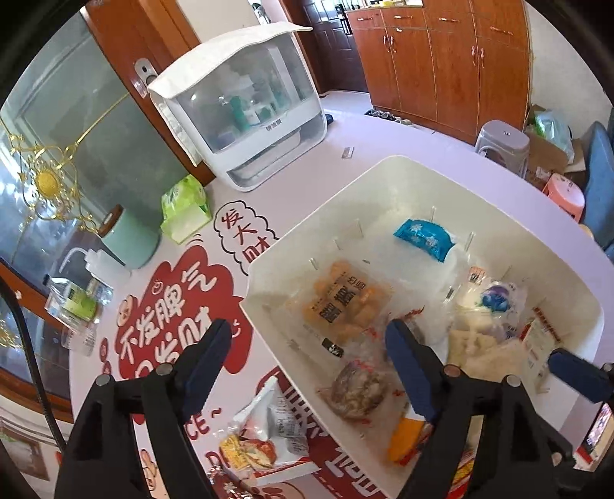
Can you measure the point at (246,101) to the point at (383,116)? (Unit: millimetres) About 1769 mm apart.
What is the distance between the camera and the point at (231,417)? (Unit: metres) Around 0.231 m.
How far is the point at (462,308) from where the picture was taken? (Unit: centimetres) 18.7 cm or so.
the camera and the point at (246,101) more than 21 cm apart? yes
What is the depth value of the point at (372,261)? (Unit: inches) Roughly 11.0 in.
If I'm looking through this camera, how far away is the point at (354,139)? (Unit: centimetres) Approximately 43.8 cm.
